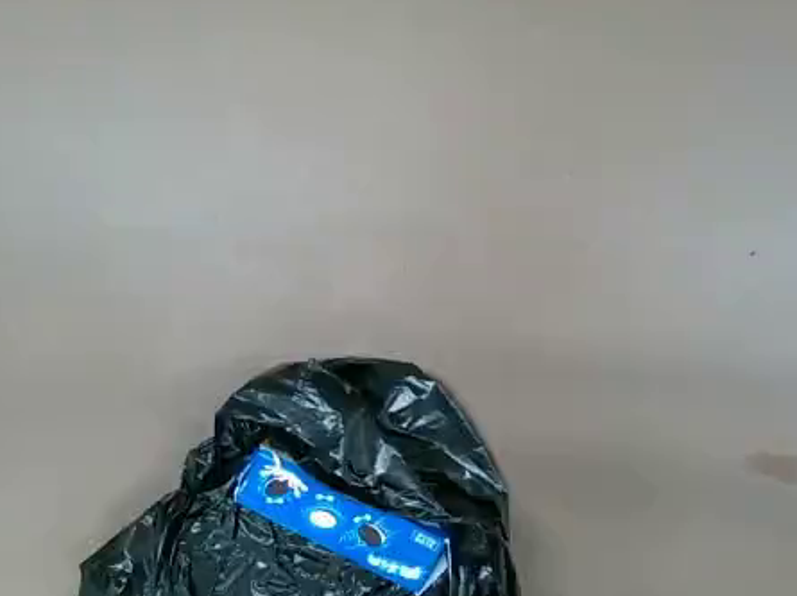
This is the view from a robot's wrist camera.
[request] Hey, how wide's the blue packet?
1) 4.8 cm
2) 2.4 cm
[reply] 1)
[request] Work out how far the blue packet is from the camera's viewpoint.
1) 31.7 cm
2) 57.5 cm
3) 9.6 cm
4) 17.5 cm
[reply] 2)
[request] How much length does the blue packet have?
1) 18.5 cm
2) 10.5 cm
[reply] 1)
